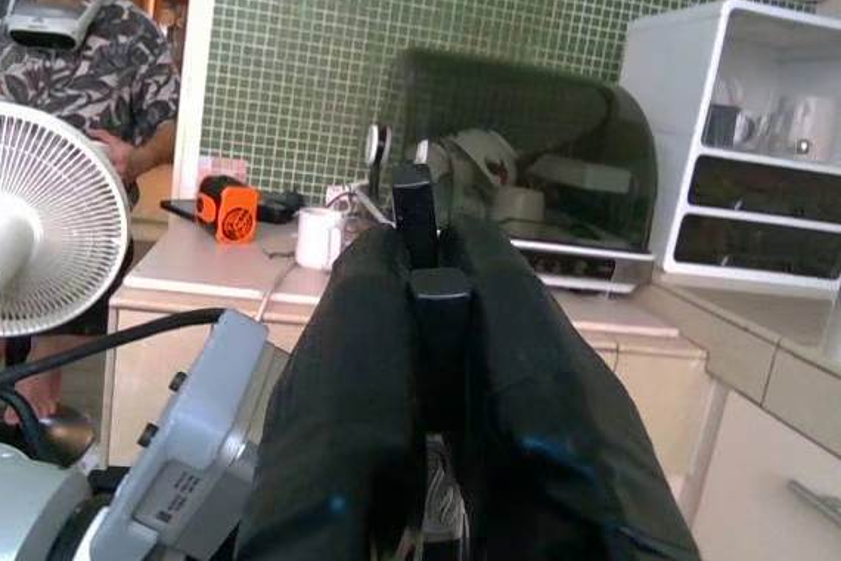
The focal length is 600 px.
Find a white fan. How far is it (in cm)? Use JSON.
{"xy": [12, 210], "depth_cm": 78.5}
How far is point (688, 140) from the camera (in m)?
0.852
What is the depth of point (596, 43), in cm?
118.9
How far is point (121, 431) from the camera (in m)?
0.660
